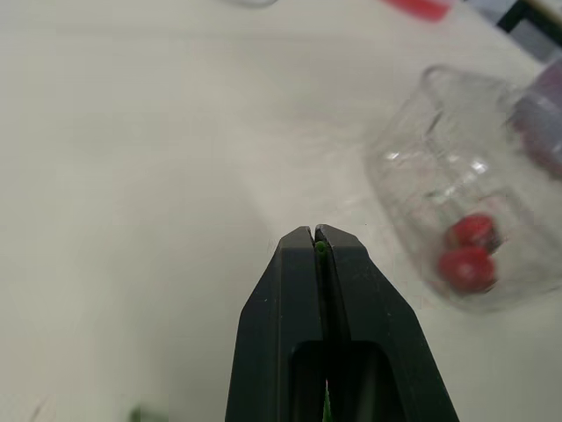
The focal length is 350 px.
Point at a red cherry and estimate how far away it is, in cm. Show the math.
Location: (467, 267)
Edges: (467, 247), (467, 292)
Apparent size = 292 - 247 = 45 px
Physical size: about 2.7 cm
Depth = focal length * physical size / apparent size = 350 * 2.7 / 45 = 21.0 cm
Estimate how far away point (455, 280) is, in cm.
20.8
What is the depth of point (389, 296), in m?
0.066
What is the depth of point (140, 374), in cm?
12.6
